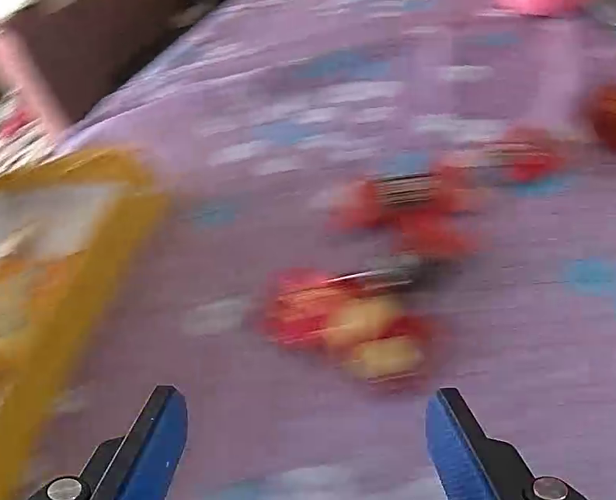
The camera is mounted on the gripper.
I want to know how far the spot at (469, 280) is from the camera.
About 17.1 cm from the camera.
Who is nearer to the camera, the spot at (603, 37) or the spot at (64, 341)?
The spot at (64, 341) is the nearer one.
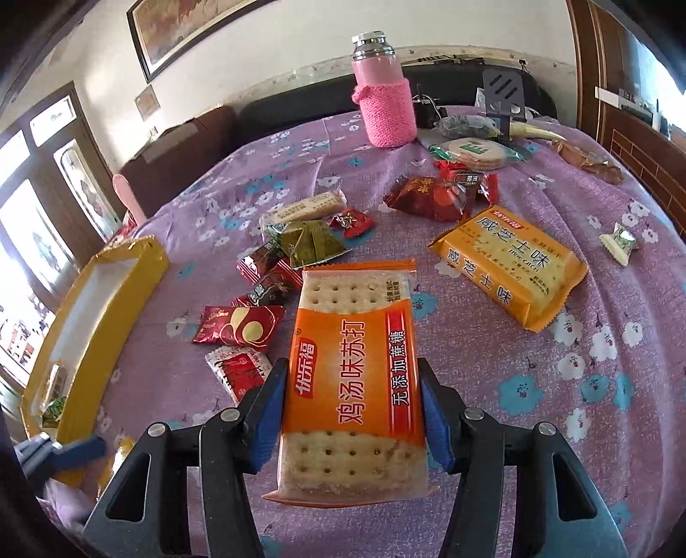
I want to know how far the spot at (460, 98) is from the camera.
About 83.5 cm from the camera.
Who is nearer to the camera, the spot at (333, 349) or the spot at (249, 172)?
The spot at (333, 349) is the nearer one.
